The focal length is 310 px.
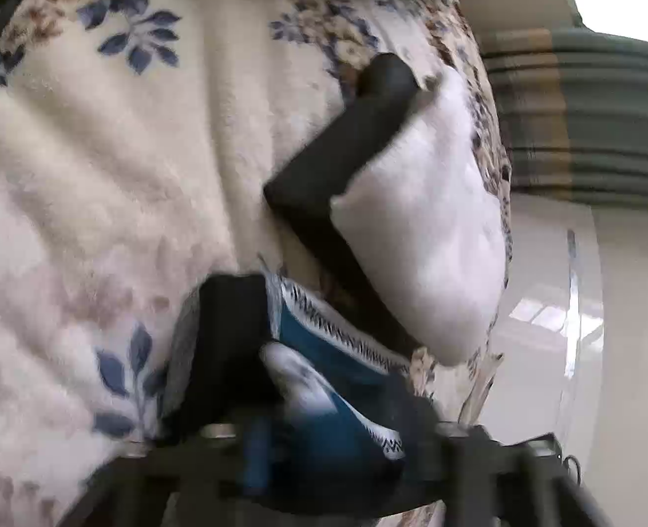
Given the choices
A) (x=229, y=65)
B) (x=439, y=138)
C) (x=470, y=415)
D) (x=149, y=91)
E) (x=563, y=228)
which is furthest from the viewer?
(x=563, y=228)

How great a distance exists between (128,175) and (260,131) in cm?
9.7

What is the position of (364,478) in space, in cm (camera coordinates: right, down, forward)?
(1.3, 7.0, 8.0)

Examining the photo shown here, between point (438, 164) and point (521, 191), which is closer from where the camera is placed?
point (438, 164)

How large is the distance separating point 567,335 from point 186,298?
1.182m

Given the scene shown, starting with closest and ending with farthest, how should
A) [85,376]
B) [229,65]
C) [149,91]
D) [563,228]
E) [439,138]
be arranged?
[85,376], [149,91], [229,65], [439,138], [563,228]

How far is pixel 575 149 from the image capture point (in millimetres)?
972

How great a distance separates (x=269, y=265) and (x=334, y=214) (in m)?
0.057

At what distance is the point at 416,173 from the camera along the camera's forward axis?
20.7cm

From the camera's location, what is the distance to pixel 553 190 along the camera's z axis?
1.188m

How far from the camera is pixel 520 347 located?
87.0 centimetres

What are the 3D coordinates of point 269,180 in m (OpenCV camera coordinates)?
(-0.038, -0.058, 0.203)

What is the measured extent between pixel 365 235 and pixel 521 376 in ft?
3.109

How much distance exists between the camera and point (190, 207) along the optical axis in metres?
0.160

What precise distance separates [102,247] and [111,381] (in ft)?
0.227

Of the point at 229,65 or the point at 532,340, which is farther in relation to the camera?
the point at 532,340

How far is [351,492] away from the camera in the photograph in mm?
80

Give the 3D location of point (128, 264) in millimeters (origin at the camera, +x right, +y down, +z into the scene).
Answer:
(-100, -1, 133)

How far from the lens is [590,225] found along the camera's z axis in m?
1.020

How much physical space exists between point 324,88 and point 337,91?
0.018 metres

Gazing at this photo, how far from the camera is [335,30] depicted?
9.79 inches

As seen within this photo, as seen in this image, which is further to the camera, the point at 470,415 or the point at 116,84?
the point at 470,415

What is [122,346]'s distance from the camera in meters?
0.128
